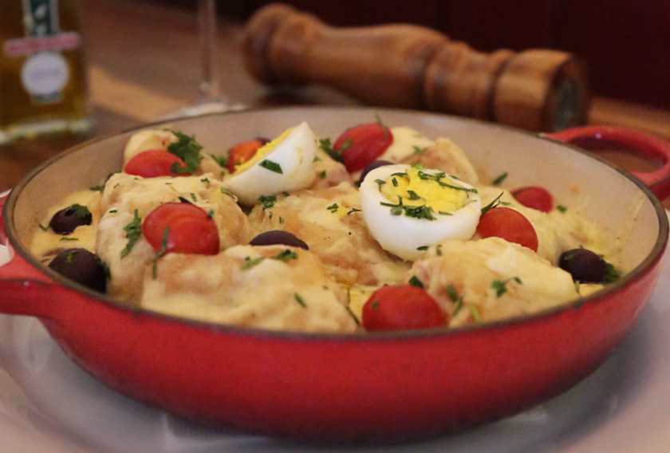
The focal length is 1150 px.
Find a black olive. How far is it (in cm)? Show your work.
Position in the image: (81, 268)
Endpoints: (56, 256), (106, 280)
Size in the image = sqrt((106 - 56)**2 + (280 - 256)**2) = 55 px
True size ~ 2.0 cm
Distance = focal length * true size / size in the image = 1150 * 2.0 / 55 = 41.8 cm
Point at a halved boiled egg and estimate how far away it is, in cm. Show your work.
Position in the image: (417, 209)
Endpoints: (361, 204), (479, 214)
Size in the image = sqrt((479 - 361)**2 + (214 - 204)**2) = 118 px
True size ~ 4.5 cm
Distance = focal length * true size / size in the image = 1150 * 4.5 / 118 = 43.9 cm
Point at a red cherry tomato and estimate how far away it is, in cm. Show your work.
Position in the image: (401, 309)
Endpoints: (363, 309), (441, 310)
Size in the image = sqrt((441 - 363)**2 + (310 - 309)**2) = 78 px
True size ~ 2.6 cm
Distance = focal length * true size / size in the image = 1150 * 2.6 / 78 = 38.3 cm
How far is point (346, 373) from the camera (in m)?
0.342
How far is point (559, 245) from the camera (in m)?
0.472
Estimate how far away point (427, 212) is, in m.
0.434
